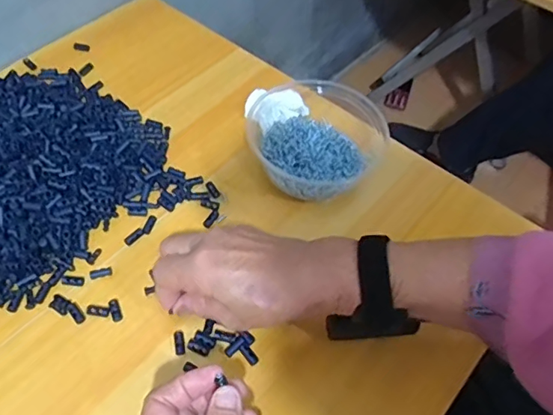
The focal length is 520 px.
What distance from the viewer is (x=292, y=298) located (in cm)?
36.8

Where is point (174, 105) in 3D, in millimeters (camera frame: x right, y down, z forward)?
(-117, -116, 593)

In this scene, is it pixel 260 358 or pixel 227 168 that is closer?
pixel 260 358

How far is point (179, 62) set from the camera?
641mm

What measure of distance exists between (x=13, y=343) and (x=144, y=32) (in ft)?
1.40

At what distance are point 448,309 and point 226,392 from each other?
0.16m

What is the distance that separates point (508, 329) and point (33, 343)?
0.36m

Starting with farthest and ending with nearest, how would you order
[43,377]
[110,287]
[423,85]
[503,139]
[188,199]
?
[423,85], [503,139], [188,199], [110,287], [43,377]

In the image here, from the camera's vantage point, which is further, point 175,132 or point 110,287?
point 175,132

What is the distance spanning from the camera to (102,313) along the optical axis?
43.8 cm

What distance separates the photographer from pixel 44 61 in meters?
0.62

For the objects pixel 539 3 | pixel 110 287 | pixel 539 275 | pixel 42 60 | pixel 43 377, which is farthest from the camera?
pixel 539 3

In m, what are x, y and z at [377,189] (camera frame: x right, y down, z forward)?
(0.110, -0.020, 0.573)

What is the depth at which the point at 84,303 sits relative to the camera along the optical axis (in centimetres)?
44.1

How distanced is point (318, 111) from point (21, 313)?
0.37 meters

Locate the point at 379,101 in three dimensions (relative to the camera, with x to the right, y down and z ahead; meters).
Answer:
(0.278, -0.286, 1.421)

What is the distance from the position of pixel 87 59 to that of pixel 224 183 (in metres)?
0.26

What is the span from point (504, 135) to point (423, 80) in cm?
48.2

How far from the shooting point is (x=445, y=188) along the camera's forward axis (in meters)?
0.56

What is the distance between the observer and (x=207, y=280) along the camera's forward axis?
370 mm

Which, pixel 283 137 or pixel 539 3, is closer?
pixel 283 137

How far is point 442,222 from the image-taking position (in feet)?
1.84

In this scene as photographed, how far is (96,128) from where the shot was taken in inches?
21.53
